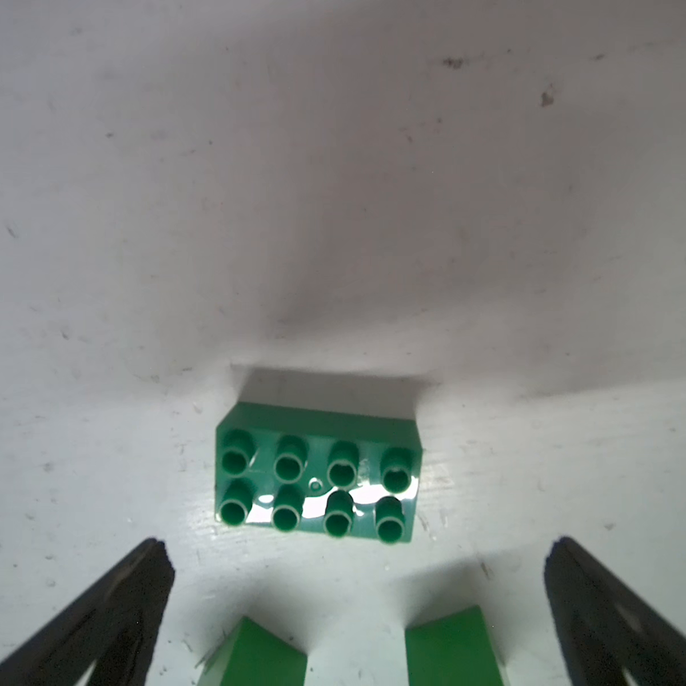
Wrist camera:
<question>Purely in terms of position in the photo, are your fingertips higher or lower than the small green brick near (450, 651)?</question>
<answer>higher</answer>
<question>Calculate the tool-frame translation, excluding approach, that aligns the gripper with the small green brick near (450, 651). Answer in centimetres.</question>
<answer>3.3cm to the right, 7.0cm down</answer>
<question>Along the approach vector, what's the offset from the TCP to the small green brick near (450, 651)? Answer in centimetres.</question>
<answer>1.6cm</answer>
